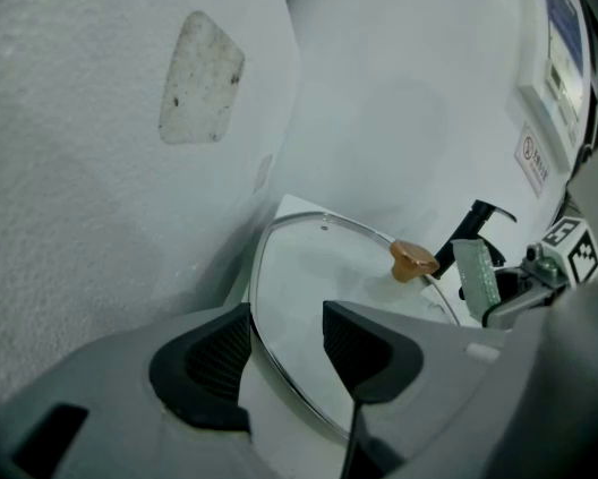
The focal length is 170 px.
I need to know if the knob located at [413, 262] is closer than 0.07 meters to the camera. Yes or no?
No.
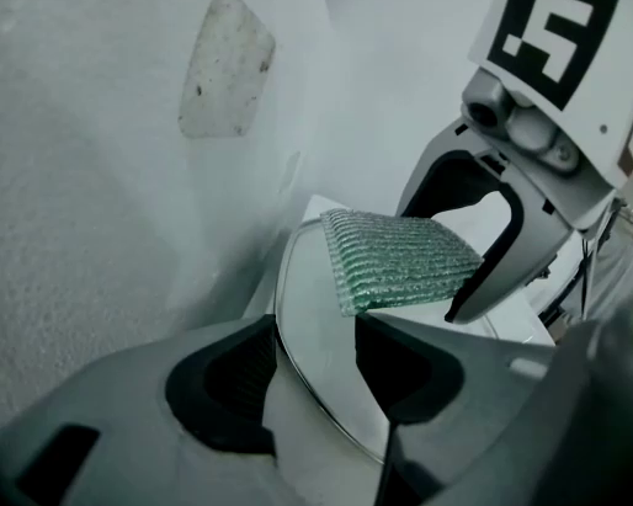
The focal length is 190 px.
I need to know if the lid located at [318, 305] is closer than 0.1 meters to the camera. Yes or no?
No.
